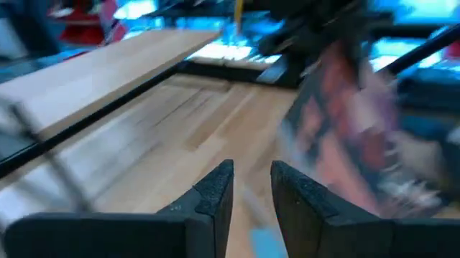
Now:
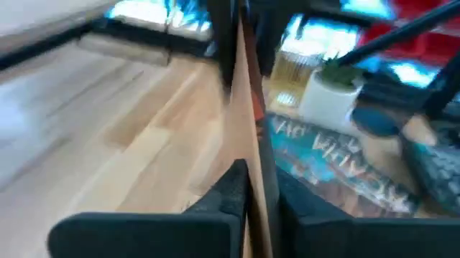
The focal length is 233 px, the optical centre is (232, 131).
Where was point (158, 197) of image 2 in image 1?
hidden
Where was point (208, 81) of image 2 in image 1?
[259, 100]
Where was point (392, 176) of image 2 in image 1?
[428, 176]
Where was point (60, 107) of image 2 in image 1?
[155, 125]
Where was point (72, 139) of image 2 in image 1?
[162, 145]
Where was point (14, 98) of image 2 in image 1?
[129, 121]
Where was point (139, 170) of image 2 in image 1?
[203, 165]
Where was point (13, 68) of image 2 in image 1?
[128, 102]
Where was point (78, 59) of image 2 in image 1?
[166, 92]
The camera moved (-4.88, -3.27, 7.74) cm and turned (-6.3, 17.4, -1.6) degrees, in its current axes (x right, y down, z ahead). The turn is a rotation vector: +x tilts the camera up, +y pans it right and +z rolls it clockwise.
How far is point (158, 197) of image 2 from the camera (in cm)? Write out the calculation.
Same point in image 1: hidden, so can't triangulate
Estimated depth ≈ 24.1 cm
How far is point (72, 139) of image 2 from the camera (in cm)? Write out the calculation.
Same point in image 1: (162, 145)
Lens distortion: small
Without the rotation = (162, 145) rotated by (6.3, -17.4, 1.6) degrees = (74, 116)
Disparity in y = 116 - 139 = -23 px
Pixels from centre = 116 - 131 = -15 px
Depth = (focal length × move down - pixels from centre × move ahead) / disparity = (233 × (-3.27) - (-15) × 7.74) / (-23) = (-761.91 - (-116.1)) / (-23) = -645.81 / (-23) = 28.1 cm
